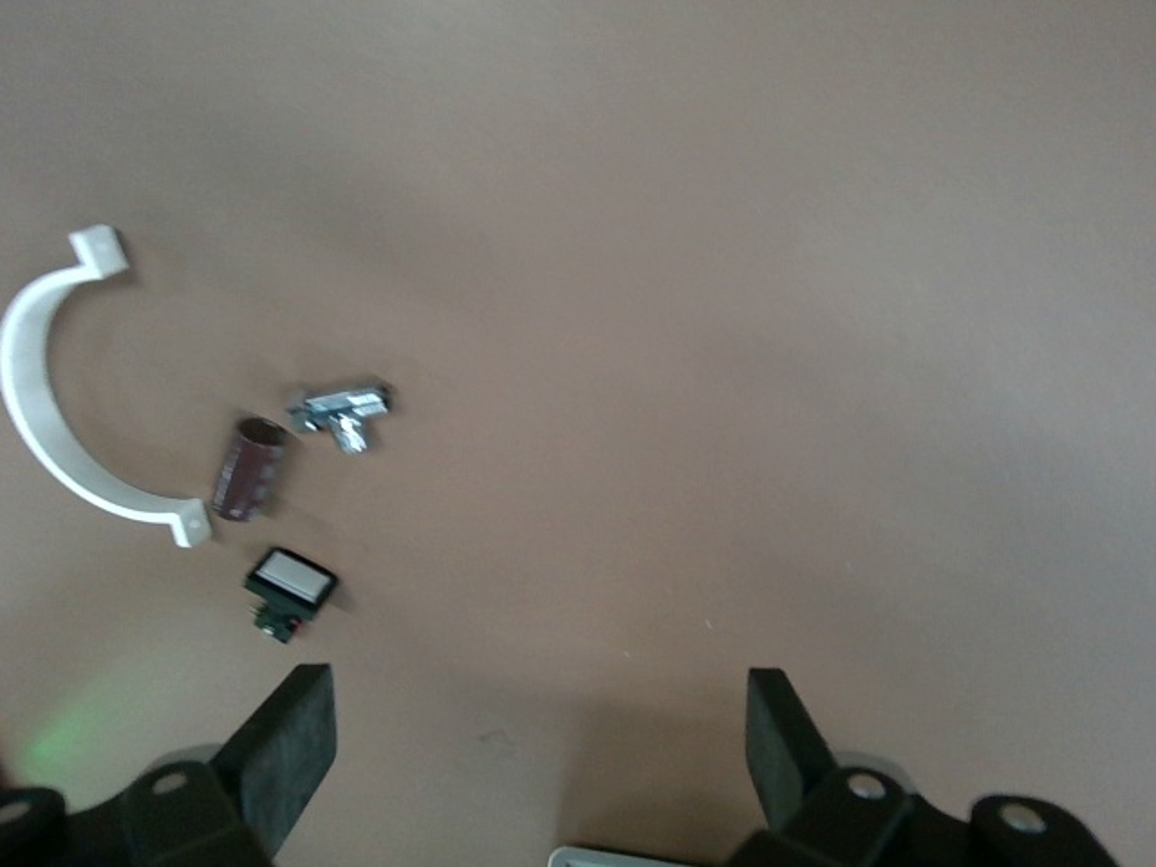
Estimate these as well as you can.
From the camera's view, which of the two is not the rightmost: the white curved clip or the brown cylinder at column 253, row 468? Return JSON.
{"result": "the white curved clip"}
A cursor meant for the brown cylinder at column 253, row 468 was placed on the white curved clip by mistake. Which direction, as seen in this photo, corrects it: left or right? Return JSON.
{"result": "right"}
